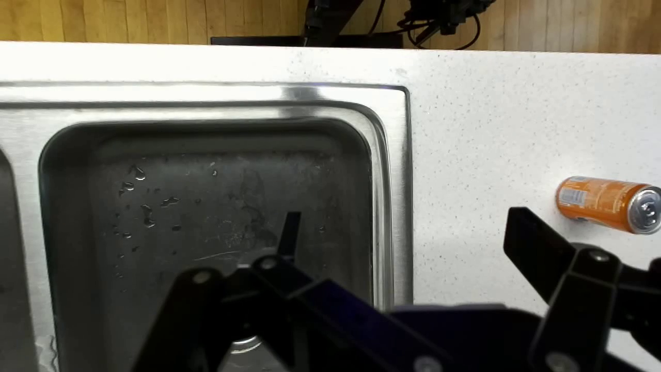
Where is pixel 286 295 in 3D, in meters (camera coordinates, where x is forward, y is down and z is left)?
(0.096, 0.028, 0.012)

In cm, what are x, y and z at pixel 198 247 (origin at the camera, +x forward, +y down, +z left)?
(53.0, 8.6, 18.8)

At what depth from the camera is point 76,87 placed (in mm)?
382

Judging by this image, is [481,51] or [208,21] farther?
[208,21]

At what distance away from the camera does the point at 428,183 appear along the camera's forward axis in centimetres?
47.5

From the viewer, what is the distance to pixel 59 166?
1.360 feet

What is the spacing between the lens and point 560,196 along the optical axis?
508 millimetres

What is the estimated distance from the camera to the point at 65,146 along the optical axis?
0.413 m

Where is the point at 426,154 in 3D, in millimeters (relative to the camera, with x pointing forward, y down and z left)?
(471, -40, -117)

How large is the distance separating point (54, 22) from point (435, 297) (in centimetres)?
143.9

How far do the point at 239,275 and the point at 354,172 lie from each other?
403 mm

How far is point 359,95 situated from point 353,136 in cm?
5.3

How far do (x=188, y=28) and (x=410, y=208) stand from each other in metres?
1.173

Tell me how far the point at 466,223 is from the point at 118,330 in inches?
19.22

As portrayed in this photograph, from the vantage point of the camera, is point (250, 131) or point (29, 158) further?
point (250, 131)

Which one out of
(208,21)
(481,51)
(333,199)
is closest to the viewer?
(481,51)

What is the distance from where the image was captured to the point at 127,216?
0.503m

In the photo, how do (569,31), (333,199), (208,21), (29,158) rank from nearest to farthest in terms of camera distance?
1. (29,158)
2. (333,199)
3. (208,21)
4. (569,31)

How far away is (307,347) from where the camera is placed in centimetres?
10.0

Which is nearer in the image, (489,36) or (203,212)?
(203,212)

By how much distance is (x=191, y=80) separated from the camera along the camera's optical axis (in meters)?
0.408

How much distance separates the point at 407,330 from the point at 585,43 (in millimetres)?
1926

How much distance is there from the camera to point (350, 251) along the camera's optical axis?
55.8 centimetres
